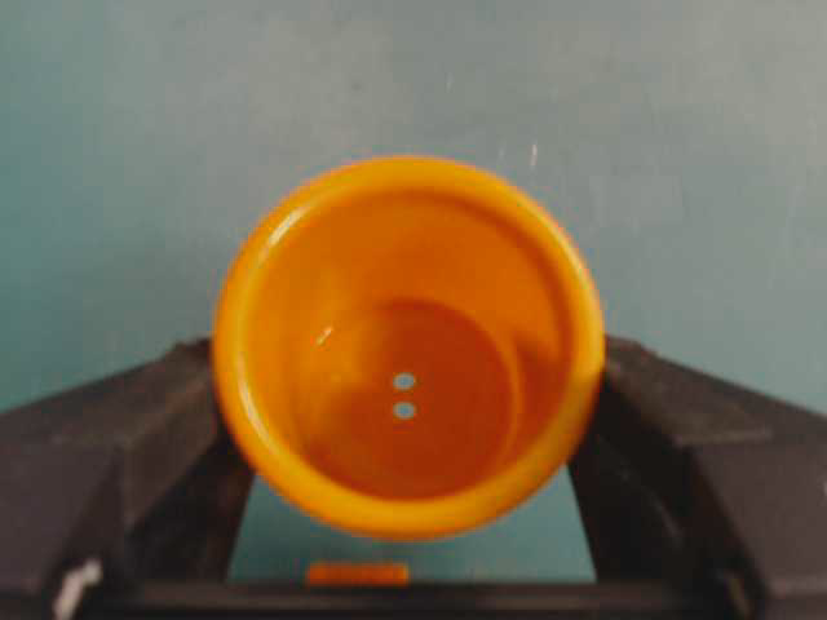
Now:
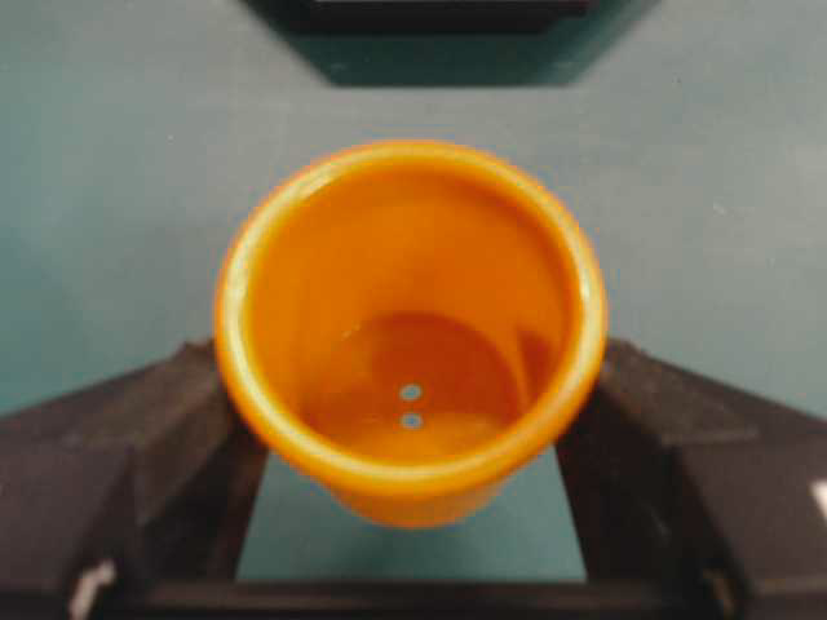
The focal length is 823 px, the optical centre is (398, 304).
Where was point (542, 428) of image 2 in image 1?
moved
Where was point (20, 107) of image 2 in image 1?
out of view
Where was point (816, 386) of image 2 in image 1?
[706, 70]
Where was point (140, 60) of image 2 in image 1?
out of view
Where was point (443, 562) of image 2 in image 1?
hidden
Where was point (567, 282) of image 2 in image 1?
moved
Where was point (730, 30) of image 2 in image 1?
out of view
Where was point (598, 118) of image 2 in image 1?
out of view
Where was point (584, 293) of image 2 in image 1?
moved
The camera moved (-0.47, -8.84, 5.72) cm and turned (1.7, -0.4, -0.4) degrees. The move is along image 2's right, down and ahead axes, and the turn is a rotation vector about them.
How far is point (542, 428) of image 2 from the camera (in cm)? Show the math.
Match in image 1: it moved, so can't triangulate
Depth by eye: about 10.3 cm
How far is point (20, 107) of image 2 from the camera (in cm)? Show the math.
Match in image 1: out of view, so can't triangulate
Depth by eye: about 25.8 cm
